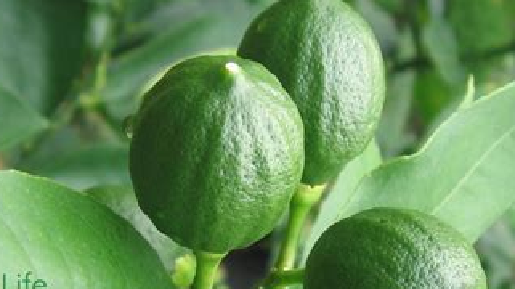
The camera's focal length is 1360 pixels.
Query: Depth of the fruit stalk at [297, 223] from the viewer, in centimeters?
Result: 31.0
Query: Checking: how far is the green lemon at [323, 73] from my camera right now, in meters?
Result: 0.281
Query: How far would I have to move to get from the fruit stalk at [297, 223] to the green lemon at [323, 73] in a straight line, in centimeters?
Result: 4.2
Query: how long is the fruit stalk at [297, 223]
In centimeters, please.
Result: 2.0
